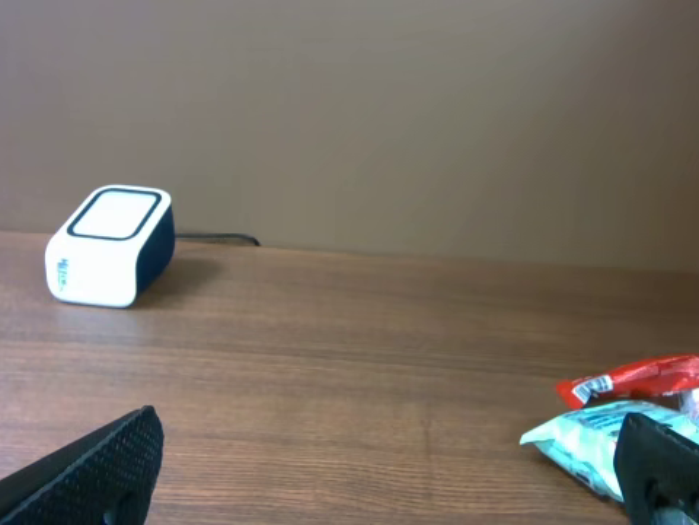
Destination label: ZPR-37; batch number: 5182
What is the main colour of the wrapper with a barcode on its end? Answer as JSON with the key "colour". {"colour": "red"}
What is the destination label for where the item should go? The destination label is ZPR-37.
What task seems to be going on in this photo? A gripper seems to be getting ready to pick up one of the packets on the table.
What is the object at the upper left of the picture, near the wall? It is a small white and dark blue box-shaped device with rounded edges and a cable behind it.
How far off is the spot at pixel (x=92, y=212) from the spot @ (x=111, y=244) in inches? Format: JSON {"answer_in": 2.5}
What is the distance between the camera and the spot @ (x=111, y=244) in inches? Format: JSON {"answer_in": 18.4}
